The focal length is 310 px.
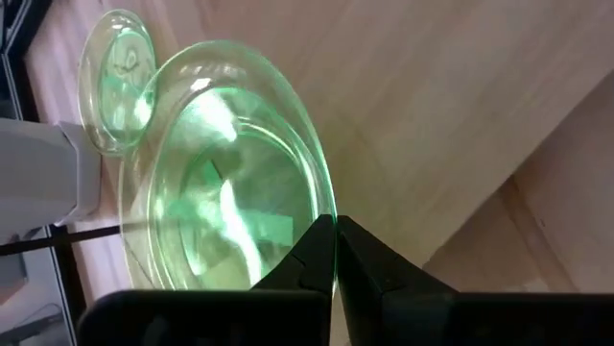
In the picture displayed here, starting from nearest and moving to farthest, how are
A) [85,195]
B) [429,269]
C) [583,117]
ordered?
[583,117]
[429,269]
[85,195]

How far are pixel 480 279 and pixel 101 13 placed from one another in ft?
1.55

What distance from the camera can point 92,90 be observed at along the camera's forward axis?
0.39m

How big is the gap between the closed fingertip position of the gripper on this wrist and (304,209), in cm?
5.4

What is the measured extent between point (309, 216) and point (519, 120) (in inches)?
3.99

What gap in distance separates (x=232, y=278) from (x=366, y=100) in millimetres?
126

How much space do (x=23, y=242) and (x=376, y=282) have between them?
0.905ft

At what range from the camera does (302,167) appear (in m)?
0.16

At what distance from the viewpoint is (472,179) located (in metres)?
0.13

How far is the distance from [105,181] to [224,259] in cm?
28.0

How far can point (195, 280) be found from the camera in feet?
0.64

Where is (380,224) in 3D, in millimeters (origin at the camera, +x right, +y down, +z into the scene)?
(36, 24, 155)

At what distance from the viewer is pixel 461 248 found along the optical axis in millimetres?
174

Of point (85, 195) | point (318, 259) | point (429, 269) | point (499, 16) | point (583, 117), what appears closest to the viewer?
point (318, 259)

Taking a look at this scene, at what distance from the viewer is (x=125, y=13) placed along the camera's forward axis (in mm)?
343

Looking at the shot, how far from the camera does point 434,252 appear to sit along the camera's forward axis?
0.465 ft

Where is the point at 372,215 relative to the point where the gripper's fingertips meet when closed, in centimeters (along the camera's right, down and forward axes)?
(2.2, 0.1, 4.7)

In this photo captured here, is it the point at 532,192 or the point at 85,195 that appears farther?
the point at 85,195

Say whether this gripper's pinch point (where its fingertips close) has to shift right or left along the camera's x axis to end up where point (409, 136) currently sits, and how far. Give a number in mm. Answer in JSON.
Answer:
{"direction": "right", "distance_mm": 37}

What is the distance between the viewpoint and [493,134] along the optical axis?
12.9 cm

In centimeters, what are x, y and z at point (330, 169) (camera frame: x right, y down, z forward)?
(1.2, -0.3, 17.0)

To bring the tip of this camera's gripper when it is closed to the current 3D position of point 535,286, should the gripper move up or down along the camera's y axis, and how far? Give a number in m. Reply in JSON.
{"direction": "down", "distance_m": 0.037}

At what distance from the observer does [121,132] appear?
0.35 m

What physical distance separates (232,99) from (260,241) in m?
0.08

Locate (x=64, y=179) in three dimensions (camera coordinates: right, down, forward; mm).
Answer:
(-280, 4, 352)

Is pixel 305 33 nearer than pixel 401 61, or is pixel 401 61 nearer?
pixel 401 61

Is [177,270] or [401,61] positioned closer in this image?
[401,61]
